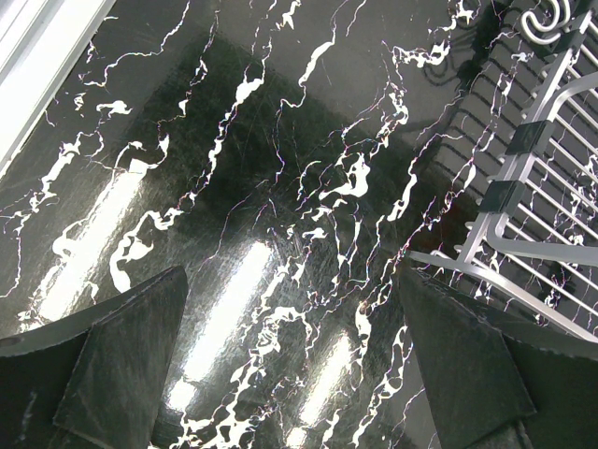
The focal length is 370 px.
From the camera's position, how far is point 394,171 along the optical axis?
0.350 m

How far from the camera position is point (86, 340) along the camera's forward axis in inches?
3.03

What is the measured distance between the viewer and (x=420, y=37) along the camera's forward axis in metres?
0.344

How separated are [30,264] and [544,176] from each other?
0.503 m

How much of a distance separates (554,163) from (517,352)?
0.433m

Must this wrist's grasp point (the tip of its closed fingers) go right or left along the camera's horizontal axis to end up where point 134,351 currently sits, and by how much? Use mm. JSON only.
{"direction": "left", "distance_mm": 44}

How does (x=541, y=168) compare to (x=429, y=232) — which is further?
(x=541, y=168)

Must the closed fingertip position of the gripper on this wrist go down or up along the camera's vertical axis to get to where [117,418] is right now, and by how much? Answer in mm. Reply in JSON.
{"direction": "down", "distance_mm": 28}

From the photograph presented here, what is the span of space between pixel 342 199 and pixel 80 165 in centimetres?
21.4

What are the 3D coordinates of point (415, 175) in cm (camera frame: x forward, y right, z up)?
(35.7, 11.3, 5.2)

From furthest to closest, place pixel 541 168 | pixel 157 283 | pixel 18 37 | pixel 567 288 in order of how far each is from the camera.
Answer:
pixel 567 288
pixel 541 168
pixel 18 37
pixel 157 283

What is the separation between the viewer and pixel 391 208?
1.157ft

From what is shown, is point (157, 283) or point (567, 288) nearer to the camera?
point (157, 283)

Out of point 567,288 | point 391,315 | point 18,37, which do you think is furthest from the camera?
point 567,288

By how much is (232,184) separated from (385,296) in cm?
18.4

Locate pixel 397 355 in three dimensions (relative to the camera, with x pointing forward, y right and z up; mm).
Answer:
(373, 100, -131)

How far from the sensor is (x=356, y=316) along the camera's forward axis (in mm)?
353

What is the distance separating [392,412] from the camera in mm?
378

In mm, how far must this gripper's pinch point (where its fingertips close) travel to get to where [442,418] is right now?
72

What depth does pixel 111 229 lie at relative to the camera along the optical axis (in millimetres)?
279

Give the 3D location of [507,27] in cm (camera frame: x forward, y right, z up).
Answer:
(37.3, 21.5, 20.8)

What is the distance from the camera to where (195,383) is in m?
0.312

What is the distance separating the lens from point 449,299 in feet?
0.337

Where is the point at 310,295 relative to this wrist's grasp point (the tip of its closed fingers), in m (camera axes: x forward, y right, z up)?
(0.187, 0.011, -0.042)

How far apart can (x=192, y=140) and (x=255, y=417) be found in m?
0.251

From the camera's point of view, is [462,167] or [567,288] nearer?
[462,167]

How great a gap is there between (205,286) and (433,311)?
0.229m
